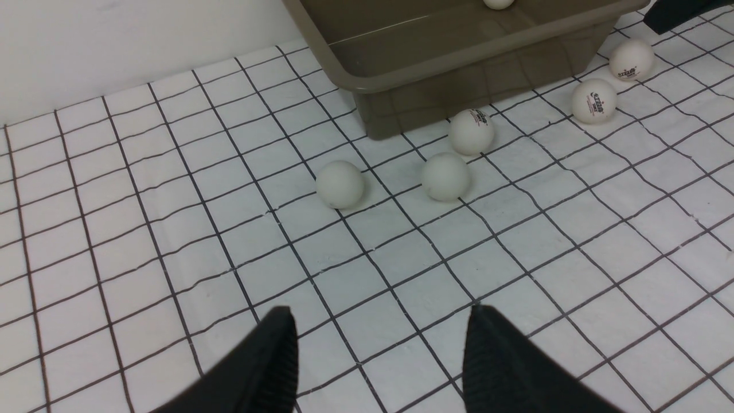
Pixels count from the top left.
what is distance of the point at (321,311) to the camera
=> About 37.9 cm
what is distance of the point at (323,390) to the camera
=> About 34.2 cm
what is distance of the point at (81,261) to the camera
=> About 41.6 cm
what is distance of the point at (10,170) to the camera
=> About 48.5 cm
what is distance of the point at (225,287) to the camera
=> About 39.5 cm
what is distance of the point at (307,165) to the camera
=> About 47.3 cm
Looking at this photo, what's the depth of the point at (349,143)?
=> About 48.9 cm
